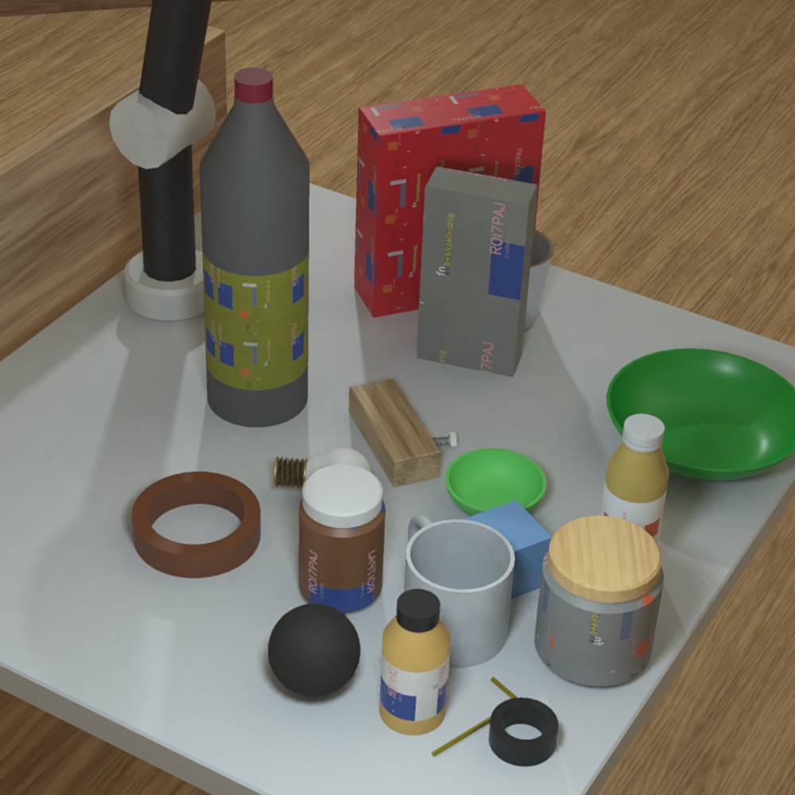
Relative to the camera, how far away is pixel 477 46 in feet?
12.239

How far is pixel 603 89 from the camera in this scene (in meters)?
3.603

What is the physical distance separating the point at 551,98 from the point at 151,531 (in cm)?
227.7

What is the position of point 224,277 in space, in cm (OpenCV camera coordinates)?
(-14.0, -9.8, 150.7)

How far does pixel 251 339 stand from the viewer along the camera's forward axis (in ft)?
5.041

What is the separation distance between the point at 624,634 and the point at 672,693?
1033 mm

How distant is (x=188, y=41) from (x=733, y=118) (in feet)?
7.063

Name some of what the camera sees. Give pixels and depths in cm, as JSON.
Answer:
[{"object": "bottle", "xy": [415, 665], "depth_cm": 127.6}]

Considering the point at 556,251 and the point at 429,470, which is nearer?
the point at 429,470

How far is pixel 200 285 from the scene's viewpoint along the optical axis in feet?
5.591

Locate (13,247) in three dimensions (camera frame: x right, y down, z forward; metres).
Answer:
(-0.351, -0.137, 1.698)

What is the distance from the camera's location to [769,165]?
338.9cm

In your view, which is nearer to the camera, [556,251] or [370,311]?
[370,311]

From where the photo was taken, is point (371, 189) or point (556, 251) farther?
point (556, 251)

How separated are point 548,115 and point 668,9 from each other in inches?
21.88

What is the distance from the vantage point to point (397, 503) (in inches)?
59.81

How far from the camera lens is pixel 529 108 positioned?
166.3 centimetres

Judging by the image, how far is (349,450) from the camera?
1.500 metres
